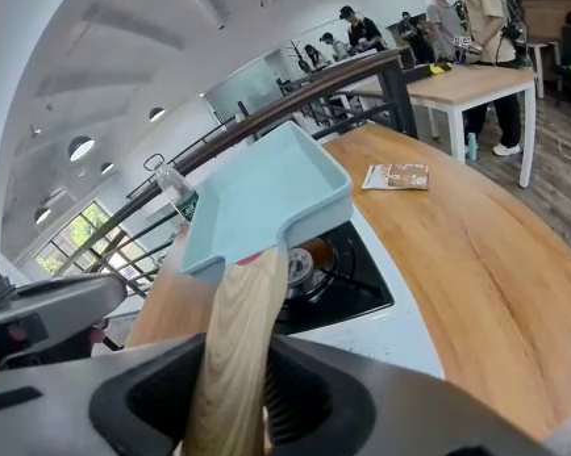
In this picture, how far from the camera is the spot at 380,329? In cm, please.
Approximately 18.5 cm.

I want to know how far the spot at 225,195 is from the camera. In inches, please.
I'd estimate 9.8 in.

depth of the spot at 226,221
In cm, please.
It's roughly 20.9 cm from the lens.

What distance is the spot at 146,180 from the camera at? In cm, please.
I'd estimate 535.8 cm.

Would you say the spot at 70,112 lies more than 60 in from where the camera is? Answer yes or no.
Yes.

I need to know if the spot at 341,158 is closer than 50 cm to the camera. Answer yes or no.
No.

